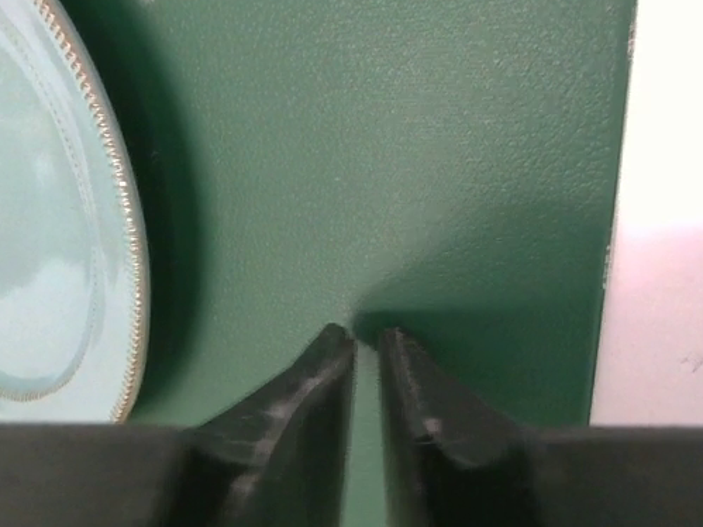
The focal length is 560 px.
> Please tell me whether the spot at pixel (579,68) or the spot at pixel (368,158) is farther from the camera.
the spot at pixel (368,158)
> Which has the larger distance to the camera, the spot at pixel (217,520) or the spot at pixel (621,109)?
the spot at pixel (621,109)
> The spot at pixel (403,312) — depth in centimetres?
approx. 14.9 cm
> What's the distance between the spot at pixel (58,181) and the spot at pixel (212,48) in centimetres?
approx. 7.6 cm
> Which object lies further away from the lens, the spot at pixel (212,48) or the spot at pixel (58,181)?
the spot at pixel (58,181)
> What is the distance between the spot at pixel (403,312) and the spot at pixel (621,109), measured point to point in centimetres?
approx. 7.2 cm
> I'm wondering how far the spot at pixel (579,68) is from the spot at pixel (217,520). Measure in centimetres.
approx. 11.0 cm
